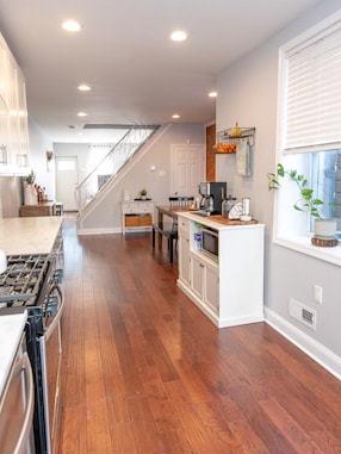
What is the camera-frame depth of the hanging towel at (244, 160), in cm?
334.6
